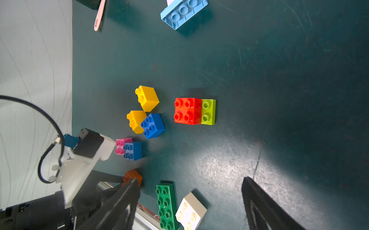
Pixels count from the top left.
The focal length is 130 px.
true distance the lime brick near (208, 111) to the red brick near (187, 111): 3 centimeters
distance from camera to point (261, 144): 15 centimeters
the red brick near (187, 111) range from camera: 18 centimeters
distance from camera to the lime brick near (208, 111): 17 centimeters
est. distance the white brick near (191, 213) to point (76, 107): 56 centimeters
d(point (203, 79), point (275, 103)): 9 centimeters
depth to point (232, 156): 16 centimeters
estimated depth of the white brick near (191, 213): 17 centimeters
